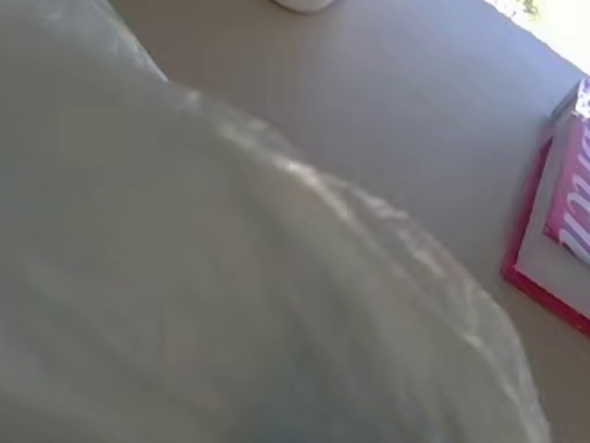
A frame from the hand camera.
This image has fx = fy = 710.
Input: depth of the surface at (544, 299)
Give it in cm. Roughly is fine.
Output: 31 cm.
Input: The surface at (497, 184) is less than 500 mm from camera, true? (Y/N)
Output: Y
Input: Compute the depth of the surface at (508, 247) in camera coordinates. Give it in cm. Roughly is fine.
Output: Looks like 32 cm.
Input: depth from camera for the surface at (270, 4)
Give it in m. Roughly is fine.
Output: Somewhere near 0.37 m.
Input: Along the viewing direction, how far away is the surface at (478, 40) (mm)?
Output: I'd estimate 450 mm.
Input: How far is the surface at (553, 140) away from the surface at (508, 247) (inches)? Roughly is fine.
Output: The distance is about 4 in.
